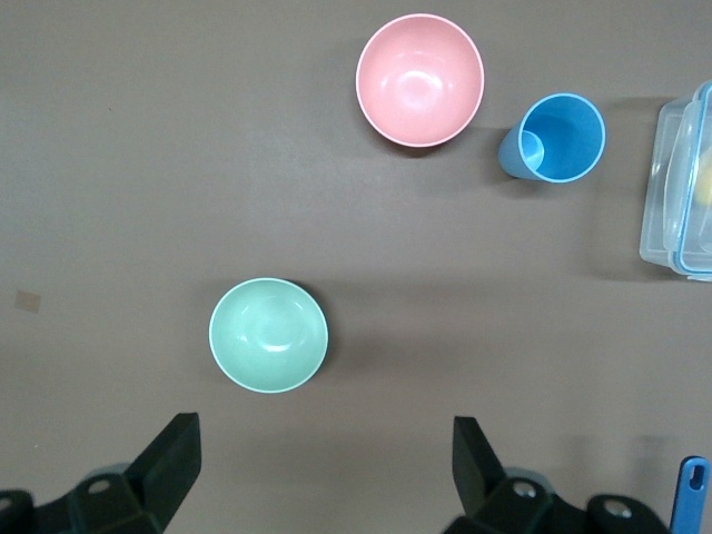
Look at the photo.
Question: Can you tell me whether the pink bowl at (418, 79) or point (556, 511) is closer to the camera?
Answer: point (556, 511)

Question: camera to the blue cup at (555, 139) distance pls
Report lengths in cm. Digits only.
Answer: 47.9

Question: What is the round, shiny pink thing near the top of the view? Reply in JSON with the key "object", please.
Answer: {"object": "bowl"}

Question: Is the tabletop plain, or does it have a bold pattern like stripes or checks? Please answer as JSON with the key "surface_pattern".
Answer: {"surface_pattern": "plain"}

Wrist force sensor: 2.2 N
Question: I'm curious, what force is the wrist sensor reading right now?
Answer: The wrist force sensor reads 2.2 N.

Question: What's the camera's distance to point (402, 292)? Report lengths in cm. Digits only.
Answer: 53.4

Question: I wonder if point (128, 500) is further away from the camera than point (408, 234).
Answer: no

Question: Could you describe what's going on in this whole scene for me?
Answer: A pink bowl, a mint green bowl and a blue cup are spread out on a plain grey-beige surface, with a clear blue-tinted container at the right edge. Two black gripper parts reach in from the bottom, and a blue handle-like piece pokes in at the lower right.

